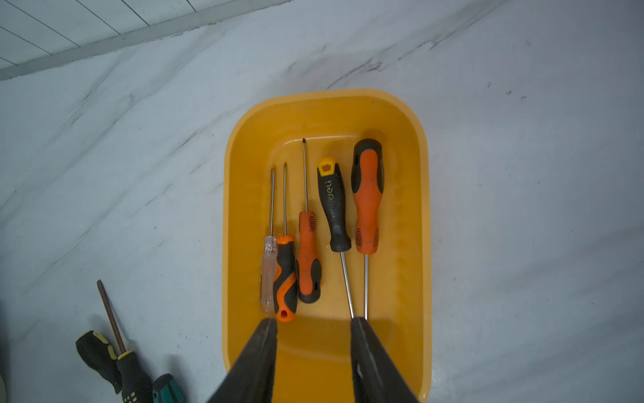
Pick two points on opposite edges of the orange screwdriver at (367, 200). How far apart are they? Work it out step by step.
Real size ≈ 15.3 cm
Opposite edges: (367, 138), (367, 306)
Size in pixels = 306 − 138 = 168 px
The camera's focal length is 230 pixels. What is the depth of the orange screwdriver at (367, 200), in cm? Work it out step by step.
Depth = focal length × real size / size in pixels = 230 × 15.3 / 168 = 20.9 cm
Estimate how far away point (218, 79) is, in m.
0.278
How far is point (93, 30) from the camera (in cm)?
31.1
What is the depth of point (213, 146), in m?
0.274
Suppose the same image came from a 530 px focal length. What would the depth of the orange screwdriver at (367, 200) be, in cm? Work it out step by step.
Depth = focal length × real size / size in pixels = 530 × 15.3 / 168 = 48.3 cm
